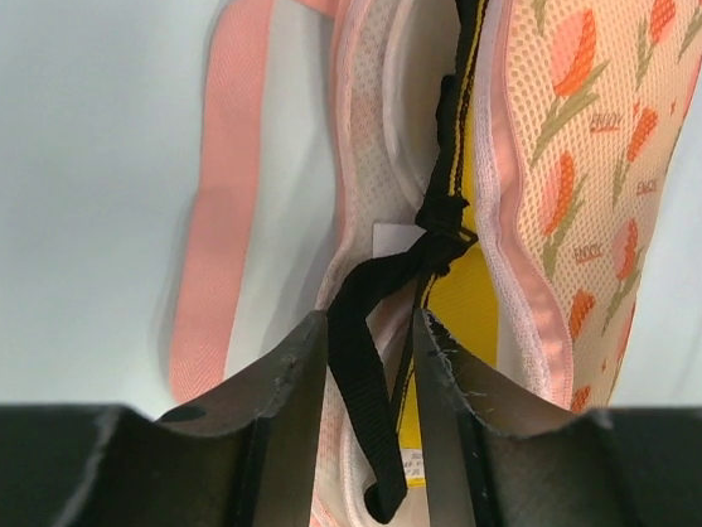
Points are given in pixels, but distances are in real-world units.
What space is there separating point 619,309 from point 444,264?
0.090 m

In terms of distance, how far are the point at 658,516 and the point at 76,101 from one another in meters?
0.176

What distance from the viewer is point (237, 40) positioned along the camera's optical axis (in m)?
0.166

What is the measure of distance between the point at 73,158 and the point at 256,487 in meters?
0.134

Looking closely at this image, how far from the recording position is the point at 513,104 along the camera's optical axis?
148mm

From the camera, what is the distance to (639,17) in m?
0.176

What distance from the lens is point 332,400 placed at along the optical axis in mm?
190

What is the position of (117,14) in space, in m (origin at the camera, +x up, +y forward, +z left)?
(0.078, 0.156, 0.073)

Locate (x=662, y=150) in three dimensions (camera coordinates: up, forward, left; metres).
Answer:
(0.051, 0.214, -0.140)

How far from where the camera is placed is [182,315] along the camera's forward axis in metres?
0.179

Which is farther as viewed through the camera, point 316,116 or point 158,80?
point 316,116

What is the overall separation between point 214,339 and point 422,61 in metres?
0.131

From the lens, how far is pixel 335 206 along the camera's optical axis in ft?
0.636

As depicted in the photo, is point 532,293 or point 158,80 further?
point 158,80

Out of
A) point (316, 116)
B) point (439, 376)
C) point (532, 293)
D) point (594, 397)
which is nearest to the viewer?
point (439, 376)

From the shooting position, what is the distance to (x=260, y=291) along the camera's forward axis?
188 mm

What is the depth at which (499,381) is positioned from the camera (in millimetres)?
91

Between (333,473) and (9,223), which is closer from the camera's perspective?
(9,223)

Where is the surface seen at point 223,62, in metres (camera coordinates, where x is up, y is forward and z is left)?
(0.068, 0.167, 0.043)

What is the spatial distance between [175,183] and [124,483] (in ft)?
0.481

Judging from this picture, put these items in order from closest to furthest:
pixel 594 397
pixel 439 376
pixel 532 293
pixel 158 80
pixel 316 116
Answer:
pixel 439 376 < pixel 532 293 < pixel 158 80 < pixel 316 116 < pixel 594 397

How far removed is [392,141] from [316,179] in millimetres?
32

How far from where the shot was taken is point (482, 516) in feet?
0.210
